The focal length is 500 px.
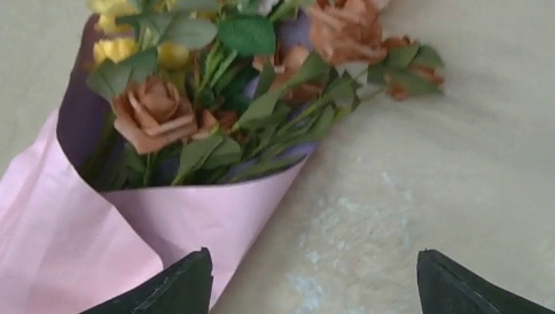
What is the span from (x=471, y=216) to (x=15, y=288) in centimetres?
29.3

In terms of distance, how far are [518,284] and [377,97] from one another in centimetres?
14.8

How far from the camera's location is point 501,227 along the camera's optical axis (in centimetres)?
29.7

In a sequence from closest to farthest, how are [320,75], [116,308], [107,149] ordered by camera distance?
[116,308], [320,75], [107,149]

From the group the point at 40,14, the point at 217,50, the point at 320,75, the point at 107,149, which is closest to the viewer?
the point at 320,75

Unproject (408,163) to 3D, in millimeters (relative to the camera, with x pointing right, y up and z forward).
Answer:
(87, -4, 324)

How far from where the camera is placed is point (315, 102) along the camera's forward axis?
0.320 metres

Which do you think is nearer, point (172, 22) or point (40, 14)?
point (172, 22)

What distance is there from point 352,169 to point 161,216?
0.435ft

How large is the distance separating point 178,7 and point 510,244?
0.259 m

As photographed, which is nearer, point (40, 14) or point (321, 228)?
point (321, 228)

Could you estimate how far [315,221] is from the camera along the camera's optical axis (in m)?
0.347

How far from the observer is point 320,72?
0.985 feet

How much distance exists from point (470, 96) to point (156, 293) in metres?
0.264

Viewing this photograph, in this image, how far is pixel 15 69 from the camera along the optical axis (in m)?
0.479

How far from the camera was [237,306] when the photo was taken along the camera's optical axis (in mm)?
366

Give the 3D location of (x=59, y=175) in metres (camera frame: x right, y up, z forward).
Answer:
(-0.130, -0.011, 0.311)

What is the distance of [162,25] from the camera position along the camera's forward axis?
0.335m

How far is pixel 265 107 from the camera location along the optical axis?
0.304 m

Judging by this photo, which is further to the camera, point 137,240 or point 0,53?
point 0,53

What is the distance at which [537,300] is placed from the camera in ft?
0.937

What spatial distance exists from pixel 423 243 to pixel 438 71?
113 mm

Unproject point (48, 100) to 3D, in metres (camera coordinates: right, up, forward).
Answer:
(-0.202, 0.051, 0.459)
